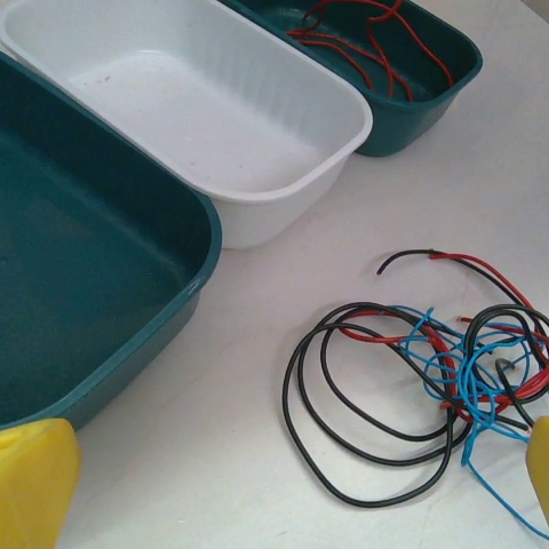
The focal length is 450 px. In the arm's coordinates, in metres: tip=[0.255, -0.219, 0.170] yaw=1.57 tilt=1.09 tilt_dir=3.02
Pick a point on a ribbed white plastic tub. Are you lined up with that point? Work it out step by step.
Ribbed white plastic tub: at (231, 108)
Going straight down, the gripper lands at: (231, 531)
Offset right in the image ≈ -0.025 m
Offset up in the image ≈ 0.315 m
Image right, in the arm's axes = (cos(yaw), sin(yaw)) = (cos(1.57), sin(1.57)) = (0.001, 1.000)
Image up, in the arm's axes = (-sin(yaw), cos(yaw)) = (-1.000, 0.001)
Move = offset right × image right + offset up × image up = -0.025 × (0.001, 1.000) + 0.315 × (-1.000, 0.001) = (-0.315, -0.025) m
Target = tip + move = (0.255, -0.219) + (-0.315, -0.025) = (-0.060, -0.244) m
Distance to move = √((-0.315)² + (-0.025)²) = 0.316 m
Lined up (within 0.02 m)? 0.316 ≥ 0.02, so no
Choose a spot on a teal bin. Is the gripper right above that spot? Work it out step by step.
Teal bin: at (73, 254)
Going straight down, the gripper lands at: (231, 531)
Offset right in the image ≈ -0.109 m
Offset up in the image ≈ 0.147 m
Image right, in the arm's axes = (cos(yaw), sin(yaw)) = (cos(1.57), sin(1.57)) = (0.001, 1.000)
Image up, in the arm's axes = (-sin(yaw), cos(yaw)) = (-1.000, 0.001)
Move = offset right × image right + offset up × image up = -0.109 × (0.001, 1.000) + 0.147 × (-1.000, 0.001) = (-0.147, -0.109) m
Target = tip + move = (0.255, -0.219) + (-0.147, -0.109) = (0.108, -0.328) m
Distance to move = √((-0.147)² + (-0.109)²) = 0.183 m
Lined up (within 0.02 m)? 0.183 ≥ 0.02, so no
